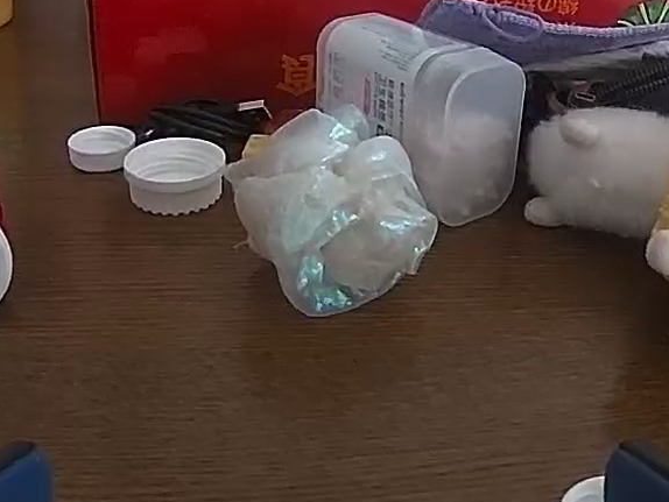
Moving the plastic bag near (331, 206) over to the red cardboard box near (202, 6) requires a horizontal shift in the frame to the left.
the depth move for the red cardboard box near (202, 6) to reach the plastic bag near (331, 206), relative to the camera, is closer
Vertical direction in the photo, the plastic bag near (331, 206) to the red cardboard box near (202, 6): up.
